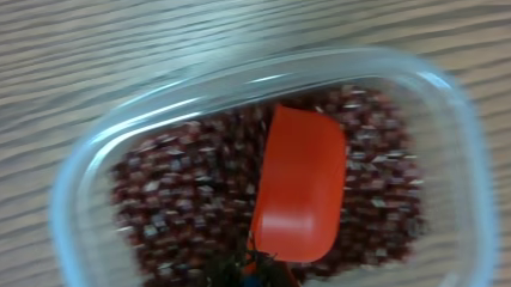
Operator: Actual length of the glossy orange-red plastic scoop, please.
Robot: 0.060 m.
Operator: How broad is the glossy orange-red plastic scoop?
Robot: 0.032 m.
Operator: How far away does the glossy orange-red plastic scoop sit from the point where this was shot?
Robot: 0.145 m.
